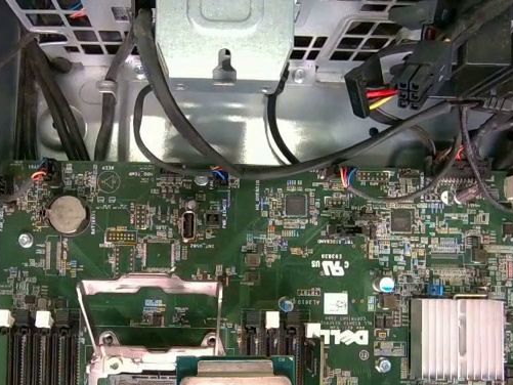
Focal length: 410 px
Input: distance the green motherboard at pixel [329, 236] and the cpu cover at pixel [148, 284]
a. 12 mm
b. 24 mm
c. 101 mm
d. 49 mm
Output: c
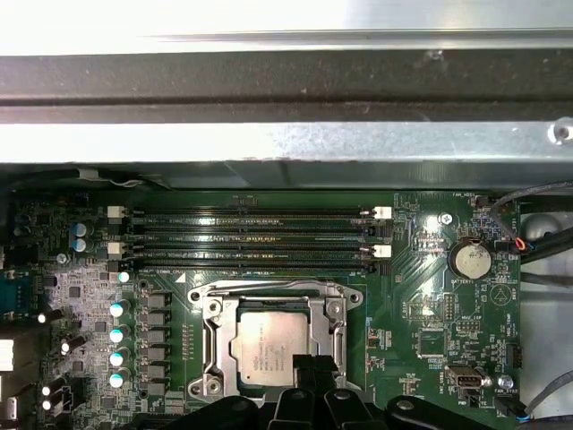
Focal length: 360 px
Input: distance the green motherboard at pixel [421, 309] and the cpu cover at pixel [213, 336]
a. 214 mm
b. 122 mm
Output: b
